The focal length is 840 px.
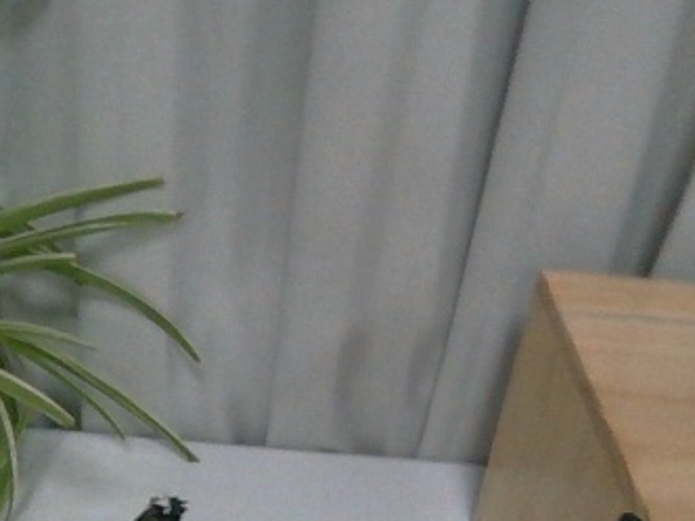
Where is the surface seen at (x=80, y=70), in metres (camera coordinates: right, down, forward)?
(-0.161, -0.114, 0.506)

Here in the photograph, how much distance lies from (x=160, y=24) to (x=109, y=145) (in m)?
0.083

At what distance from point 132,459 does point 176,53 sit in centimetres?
30.0

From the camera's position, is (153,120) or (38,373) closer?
(153,120)

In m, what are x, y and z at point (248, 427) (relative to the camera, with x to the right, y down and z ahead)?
(-0.078, 0.131, 0.641)

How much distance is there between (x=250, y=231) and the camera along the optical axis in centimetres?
55.9

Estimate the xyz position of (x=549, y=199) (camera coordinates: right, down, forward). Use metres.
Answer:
(0.122, -0.036, 0.518)

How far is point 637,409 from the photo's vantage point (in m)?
0.377

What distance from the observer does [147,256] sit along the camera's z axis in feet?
1.837

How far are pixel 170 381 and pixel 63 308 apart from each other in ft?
0.315

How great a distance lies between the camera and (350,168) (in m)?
0.527

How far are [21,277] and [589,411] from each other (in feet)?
1.238

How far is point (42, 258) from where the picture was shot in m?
0.522

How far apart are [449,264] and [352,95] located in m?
0.132

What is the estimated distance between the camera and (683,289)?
1.642ft

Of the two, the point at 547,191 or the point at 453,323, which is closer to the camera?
the point at 547,191

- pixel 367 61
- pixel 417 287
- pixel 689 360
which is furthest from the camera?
pixel 417 287

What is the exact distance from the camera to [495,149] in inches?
20.29

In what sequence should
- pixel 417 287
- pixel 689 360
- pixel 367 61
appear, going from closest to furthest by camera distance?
pixel 689 360, pixel 367 61, pixel 417 287

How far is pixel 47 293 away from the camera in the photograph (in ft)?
1.855

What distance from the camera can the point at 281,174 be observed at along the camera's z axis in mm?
542

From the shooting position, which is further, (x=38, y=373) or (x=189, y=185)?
(x=38, y=373)

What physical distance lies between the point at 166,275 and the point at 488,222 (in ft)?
0.715
